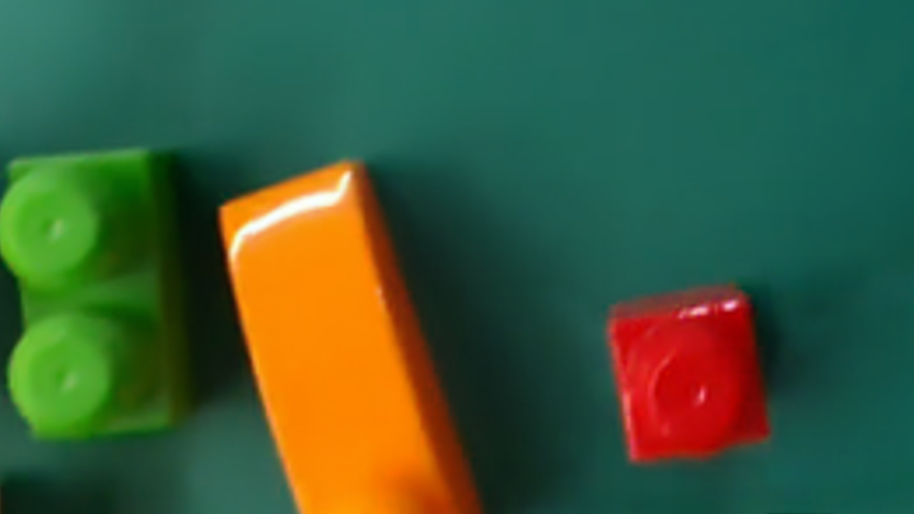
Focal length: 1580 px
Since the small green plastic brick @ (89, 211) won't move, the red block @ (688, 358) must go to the left in the image to meet it.
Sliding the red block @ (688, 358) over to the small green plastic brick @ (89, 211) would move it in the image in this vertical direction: up.
